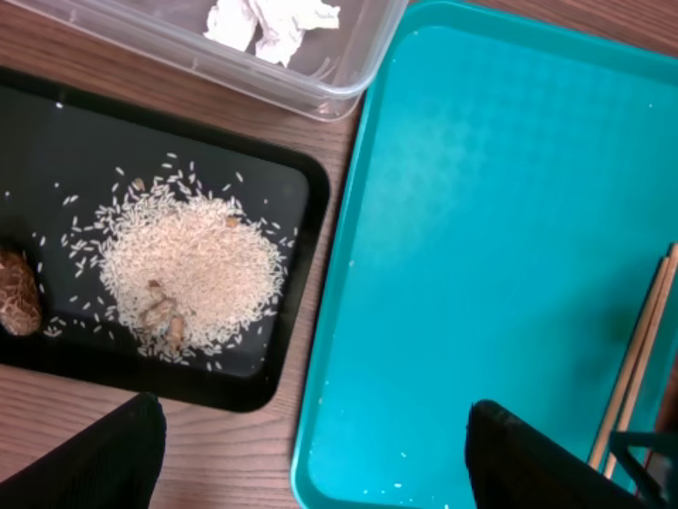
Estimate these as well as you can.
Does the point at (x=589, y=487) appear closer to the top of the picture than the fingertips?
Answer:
No.
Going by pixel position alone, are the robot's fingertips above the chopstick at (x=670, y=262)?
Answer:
No.
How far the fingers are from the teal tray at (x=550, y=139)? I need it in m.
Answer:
0.346 m.
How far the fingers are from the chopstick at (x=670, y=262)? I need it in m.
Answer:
0.417 m.
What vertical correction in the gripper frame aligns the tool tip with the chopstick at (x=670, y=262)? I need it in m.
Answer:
0.102 m down.
